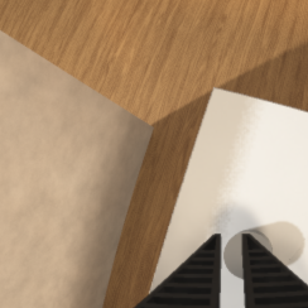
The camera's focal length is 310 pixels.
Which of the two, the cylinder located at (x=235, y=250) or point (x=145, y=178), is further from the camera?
point (x=145, y=178)
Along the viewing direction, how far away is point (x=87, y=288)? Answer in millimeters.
approximately 889 mm
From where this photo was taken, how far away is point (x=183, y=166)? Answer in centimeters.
approximately 96.8 cm
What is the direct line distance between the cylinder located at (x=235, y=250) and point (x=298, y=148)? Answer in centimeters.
approximately 12.4 cm
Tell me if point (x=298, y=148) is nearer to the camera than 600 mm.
yes
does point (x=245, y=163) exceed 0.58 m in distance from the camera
no
